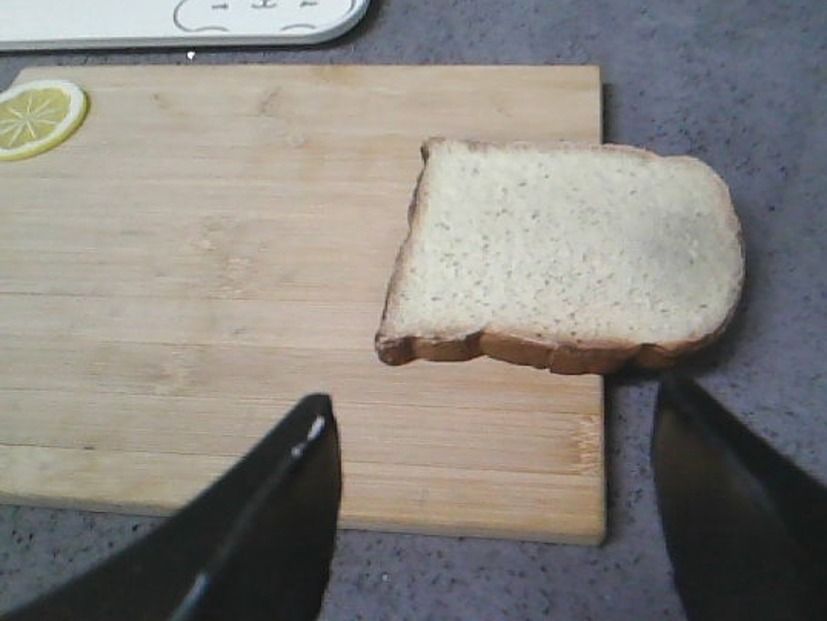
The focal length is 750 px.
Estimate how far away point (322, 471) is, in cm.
9.9
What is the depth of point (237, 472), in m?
0.09
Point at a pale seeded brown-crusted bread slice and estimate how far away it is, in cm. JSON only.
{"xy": [572, 259], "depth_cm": 30.6}
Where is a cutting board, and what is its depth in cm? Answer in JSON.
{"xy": [200, 248], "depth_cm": 34.6}
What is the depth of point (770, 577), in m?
0.07
